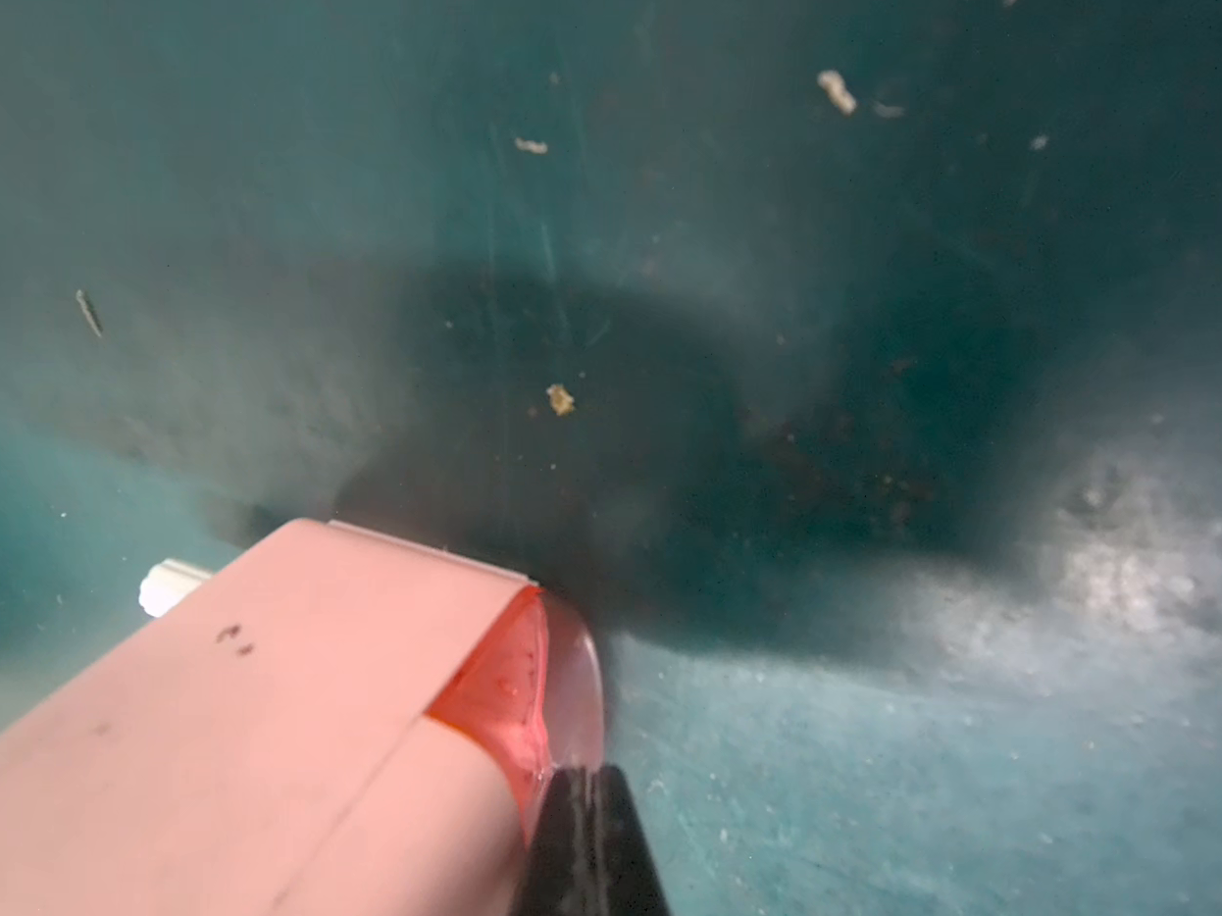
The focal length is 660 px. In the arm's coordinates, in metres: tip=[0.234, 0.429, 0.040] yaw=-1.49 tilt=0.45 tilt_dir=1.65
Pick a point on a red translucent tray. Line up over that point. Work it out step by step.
Red translucent tray: at (519, 688)
Where the gripper would land: (629, 687)
Gap right in the image ~ -0.012 m
Gap up in the image ~ 0.009 m
Image right, in the arm's axes = (cos(yaw), sin(yaw)) = (cos(-1.49), sin(-1.49)) = (0.081, -0.997)
Image up, in the arm's axes = (-sin(yaw), cos(yaw)) = (0.997, 0.081)
Move = gap right * image right + gap up * image up = -0.012 * (0.081, -0.997) + 0.009 * (0.997, 0.081) = (0.008, 0.013) m
New position = tip + move = (0.234, 0.429) + (0.008, 0.013) = (0.242, 0.442) m
Length of the move = sqrt(0.008**2 + 0.013**2) = 0.015 m
Lined up already (within 0.02 m)? 0.015 < 0.02, so yes
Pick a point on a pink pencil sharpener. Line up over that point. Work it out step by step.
Pink pencil sharpener: at (185, 777)
Where the gripper would land: (629, 687)
Gap right in the image ~ -0.038 m
Gap up in the image ~ 0.018 m, after correcting for the viewing angle (in raw pixels, the point is below the landing spot)
Image right, in the arm's axes = (cos(yaw), sin(yaw)) = (cos(-1.49), sin(-1.49)) = (0.081, -0.997)
Image up, in the arm's axes = (-sin(yaw), cos(yaw)) = (0.997, 0.081)
Move = gap right * image right + gap up * image up = -0.038 * (0.081, -0.997) + 0.018 * (0.997, 0.081) = (0.015, 0.039) m
New position = tip + move = (0.234, 0.429) + (0.015, 0.039) = (0.249, 0.468) m
Length of the move = sqrt(0.015**2 + 0.039**2) = 0.042 m
Lined up already (within 0.02 m)? 0.042 >= 0.02, so no
